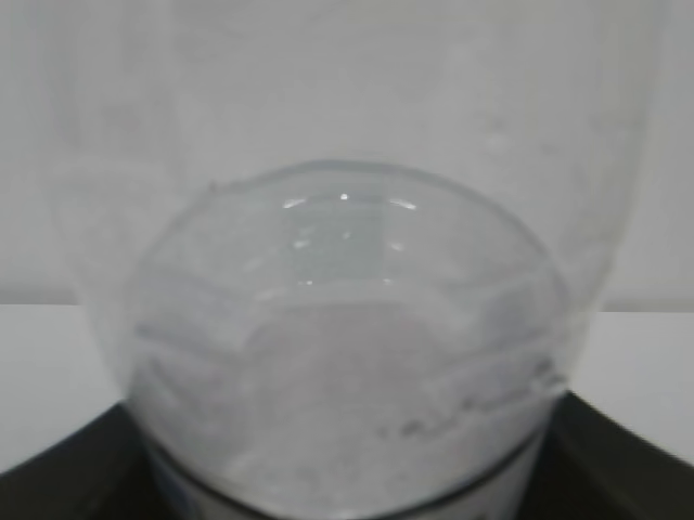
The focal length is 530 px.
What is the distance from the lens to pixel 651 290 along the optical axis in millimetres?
376

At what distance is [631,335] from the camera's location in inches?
13.29

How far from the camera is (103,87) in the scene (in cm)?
31.4

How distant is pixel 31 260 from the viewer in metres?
0.37

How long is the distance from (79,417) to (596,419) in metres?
0.28

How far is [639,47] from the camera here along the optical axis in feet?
0.98

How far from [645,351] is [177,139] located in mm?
315

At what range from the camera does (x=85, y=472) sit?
0.07 meters

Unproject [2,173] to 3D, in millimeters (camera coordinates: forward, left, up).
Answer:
(339, 219, 42)

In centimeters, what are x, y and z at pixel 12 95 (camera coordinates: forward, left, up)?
(31.5, 19.8, 8.5)

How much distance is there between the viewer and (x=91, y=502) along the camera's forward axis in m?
0.06

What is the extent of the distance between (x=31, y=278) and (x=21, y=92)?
0.13m

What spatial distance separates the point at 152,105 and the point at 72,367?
16.1 centimetres

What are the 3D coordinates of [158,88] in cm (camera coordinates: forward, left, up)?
(31.7, 11.3, 9.0)

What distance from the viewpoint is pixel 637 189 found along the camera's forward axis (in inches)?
13.44

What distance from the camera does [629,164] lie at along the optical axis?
333 millimetres

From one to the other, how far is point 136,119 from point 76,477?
0.29 metres

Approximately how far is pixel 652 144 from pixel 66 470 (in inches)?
14.09
